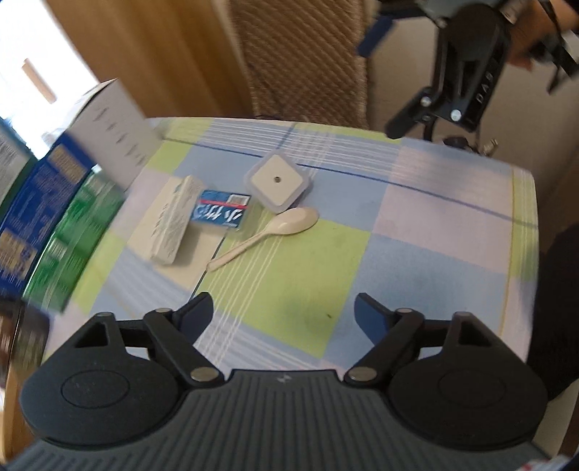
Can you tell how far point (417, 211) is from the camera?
11.3 in

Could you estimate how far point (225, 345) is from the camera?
10.7 in

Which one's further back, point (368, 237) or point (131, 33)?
point (131, 33)

